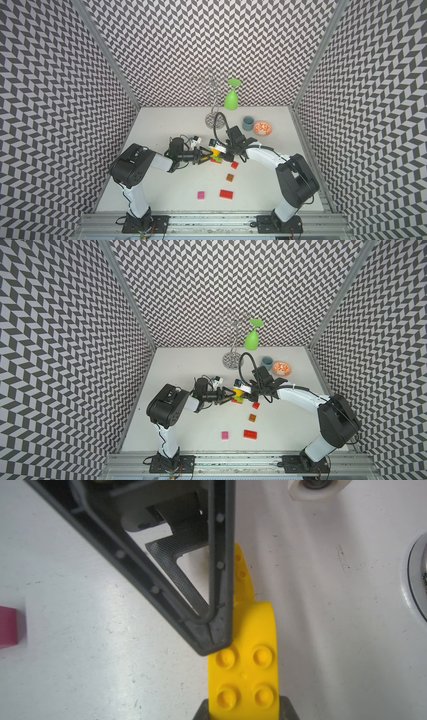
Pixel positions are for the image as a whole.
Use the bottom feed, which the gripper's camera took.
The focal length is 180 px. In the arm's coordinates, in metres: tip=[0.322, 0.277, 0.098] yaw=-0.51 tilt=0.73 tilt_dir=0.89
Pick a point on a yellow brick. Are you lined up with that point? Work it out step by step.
Yellow brick: pixel (243, 686)
Spot straight below the gripper: (238, 706)
Gap right in the image ≈ -0.002 m
Gap up in the image ≈ 0.012 m
Image right, in the arm's axes = (cos(yaw), sin(yaw)) = (cos(-0.51), sin(-0.51)) = (0.873, -0.488)
Image up, in the arm's axes = (-sin(yaw), cos(yaw)) = (0.488, 0.873)
Move = gap right × image right + gap up × image up = -0.002 × (0.873, -0.488) + 0.012 × (0.488, 0.873) = (0.004, 0.011) m
Target = tip + move = (0.322, 0.277) + (0.004, 0.011) = (0.326, 0.288) m
Length of the move = √(0.004² + 0.011²) = 0.012 m
Lined up (within 0.02 m)? 0.012 < 0.02, so yes
